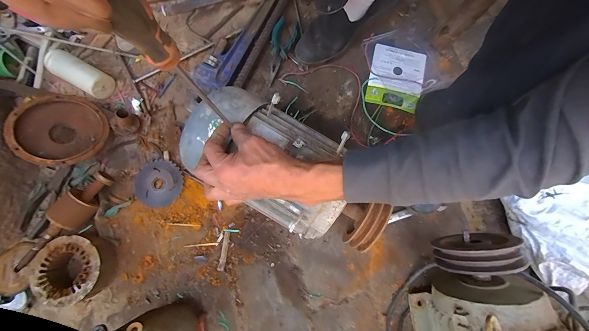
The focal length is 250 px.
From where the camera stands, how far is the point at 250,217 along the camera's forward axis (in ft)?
1.691

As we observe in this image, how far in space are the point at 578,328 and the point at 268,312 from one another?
0.453m

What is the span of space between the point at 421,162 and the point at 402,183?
26mm

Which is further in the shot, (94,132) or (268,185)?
(94,132)

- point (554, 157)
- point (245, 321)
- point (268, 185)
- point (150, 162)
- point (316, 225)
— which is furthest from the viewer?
point (150, 162)

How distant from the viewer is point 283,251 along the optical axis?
0.506 meters

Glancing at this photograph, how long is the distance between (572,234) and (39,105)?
991 mm

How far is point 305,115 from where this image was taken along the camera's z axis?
1.838ft

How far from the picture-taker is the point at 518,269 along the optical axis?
0.359 meters

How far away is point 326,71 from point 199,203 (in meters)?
0.404

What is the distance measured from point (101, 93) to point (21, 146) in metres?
0.169

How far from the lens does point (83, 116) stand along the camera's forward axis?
526 millimetres

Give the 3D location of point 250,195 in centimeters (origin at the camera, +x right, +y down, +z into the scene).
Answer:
(-5.6, 3.7, 31.8)

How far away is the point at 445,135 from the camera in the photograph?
252 millimetres

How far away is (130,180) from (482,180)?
1.947 feet

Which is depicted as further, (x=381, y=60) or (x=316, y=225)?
(x=381, y=60)

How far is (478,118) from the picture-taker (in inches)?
10.16

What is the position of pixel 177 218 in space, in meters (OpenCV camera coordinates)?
(-0.237, 0.108, 0.514)

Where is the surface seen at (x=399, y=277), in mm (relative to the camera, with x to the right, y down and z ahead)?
(209, 222, 505)

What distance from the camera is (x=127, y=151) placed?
21.39 inches

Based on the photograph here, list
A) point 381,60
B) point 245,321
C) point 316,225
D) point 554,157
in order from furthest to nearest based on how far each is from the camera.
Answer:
point 381,60
point 245,321
point 316,225
point 554,157

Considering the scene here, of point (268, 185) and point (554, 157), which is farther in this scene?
point (268, 185)

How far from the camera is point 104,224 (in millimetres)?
510
